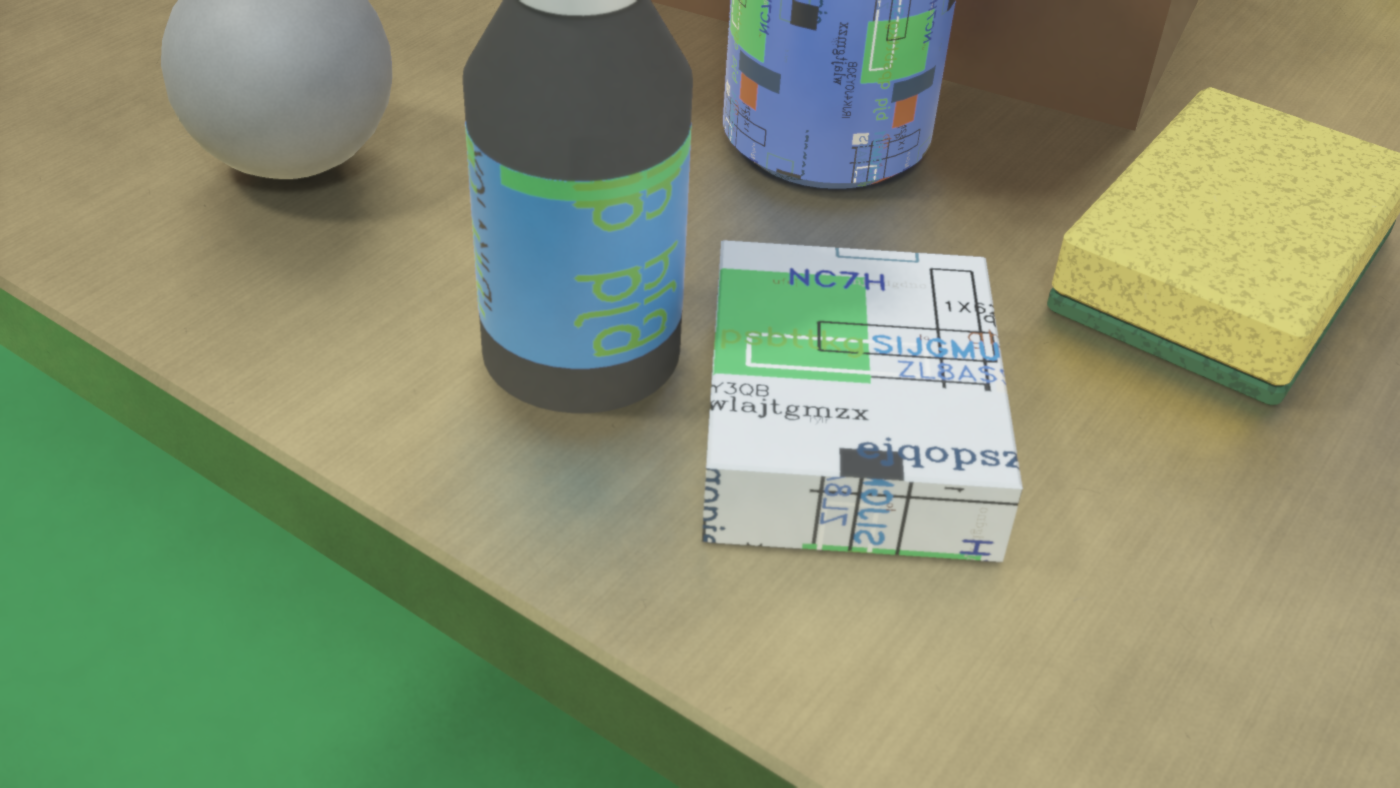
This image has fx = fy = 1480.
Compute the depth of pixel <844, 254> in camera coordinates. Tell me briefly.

Its depth is about 38.1 cm.

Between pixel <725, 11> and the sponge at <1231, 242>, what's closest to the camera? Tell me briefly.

Going with the sponge at <1231, 242>.

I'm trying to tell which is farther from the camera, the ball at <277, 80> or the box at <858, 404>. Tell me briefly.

That would be the ball.

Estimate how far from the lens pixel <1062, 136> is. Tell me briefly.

About 47.8 cm from the camera.

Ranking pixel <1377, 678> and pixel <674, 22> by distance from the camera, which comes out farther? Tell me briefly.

I'd go with pixel <674, 22>.

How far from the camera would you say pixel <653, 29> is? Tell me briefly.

Close to 32.2 cm.

